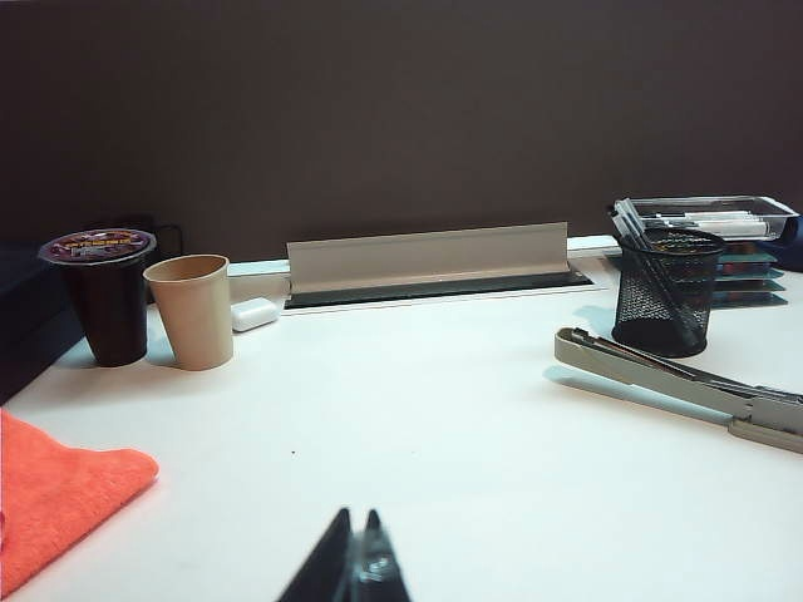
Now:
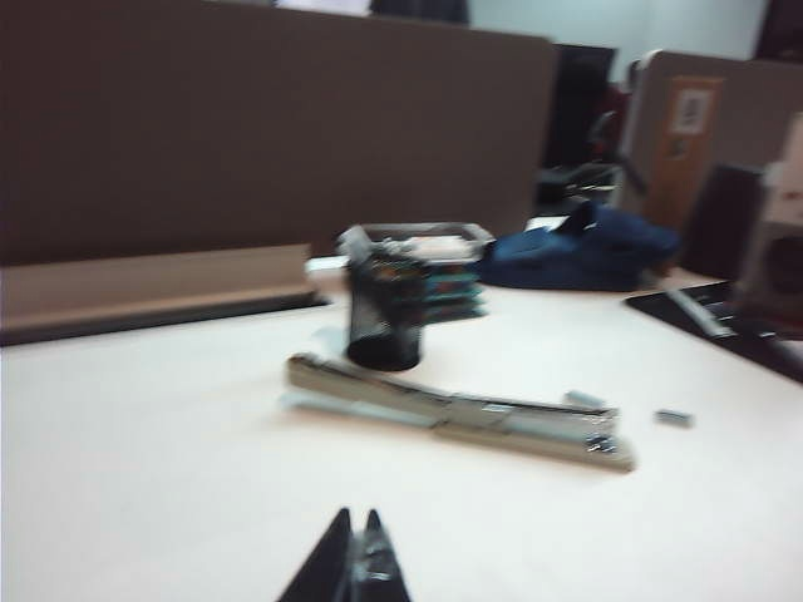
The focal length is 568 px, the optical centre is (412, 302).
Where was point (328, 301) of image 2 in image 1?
[591, 280]
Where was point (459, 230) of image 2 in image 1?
[748, 204]
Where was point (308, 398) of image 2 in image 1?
[577, 375]
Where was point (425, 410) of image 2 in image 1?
[718, 403]
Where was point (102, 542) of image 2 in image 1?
[395, 483]
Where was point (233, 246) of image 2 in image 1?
[495, 224]
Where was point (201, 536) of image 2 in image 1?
[481, 493]
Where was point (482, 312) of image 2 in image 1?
[781, 300]
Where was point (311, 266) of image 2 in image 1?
[572, 245]
